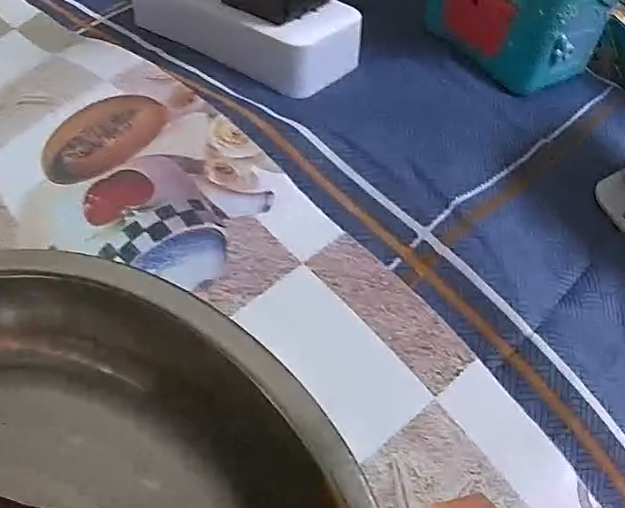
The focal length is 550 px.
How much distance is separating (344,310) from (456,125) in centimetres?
10.4

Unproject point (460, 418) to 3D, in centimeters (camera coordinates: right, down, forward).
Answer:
(4.5, 4.6, 15.4)

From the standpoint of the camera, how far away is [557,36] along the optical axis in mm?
217

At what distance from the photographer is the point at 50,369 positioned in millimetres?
150

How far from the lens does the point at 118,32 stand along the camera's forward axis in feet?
0.875

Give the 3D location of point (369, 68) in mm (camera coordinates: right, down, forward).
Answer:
(29, -88, 245)

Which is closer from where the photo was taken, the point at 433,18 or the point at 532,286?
the point at 532,286

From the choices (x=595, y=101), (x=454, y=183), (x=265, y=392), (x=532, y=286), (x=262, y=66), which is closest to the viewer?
(x=265, y=392)

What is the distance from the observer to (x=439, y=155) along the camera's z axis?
0.208 m

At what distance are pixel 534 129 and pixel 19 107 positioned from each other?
22.7cm

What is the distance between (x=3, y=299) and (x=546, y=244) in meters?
0.186

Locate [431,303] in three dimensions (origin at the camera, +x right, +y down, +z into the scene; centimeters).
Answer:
(3.9, 1.4, 17.4)

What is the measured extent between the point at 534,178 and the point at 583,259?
3.9cm

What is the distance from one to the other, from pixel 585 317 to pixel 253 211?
0.402 feet

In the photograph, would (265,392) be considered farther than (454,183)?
No

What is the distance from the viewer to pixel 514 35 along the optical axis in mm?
227

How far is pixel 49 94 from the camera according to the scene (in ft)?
0.716

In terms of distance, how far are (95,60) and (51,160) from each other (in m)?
0.067

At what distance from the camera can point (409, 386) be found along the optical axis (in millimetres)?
159

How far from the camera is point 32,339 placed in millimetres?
148

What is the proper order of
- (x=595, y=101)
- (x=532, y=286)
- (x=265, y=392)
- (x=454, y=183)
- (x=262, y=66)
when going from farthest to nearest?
1. (x=595, y=101)
2. (x=262, y=66)
3. (x=454, y=183)
4. (x=532, y=286)
5. (x=265, y=392)

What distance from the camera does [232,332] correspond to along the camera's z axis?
131 mm

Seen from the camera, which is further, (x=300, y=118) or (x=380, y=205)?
(x=300, y=118)
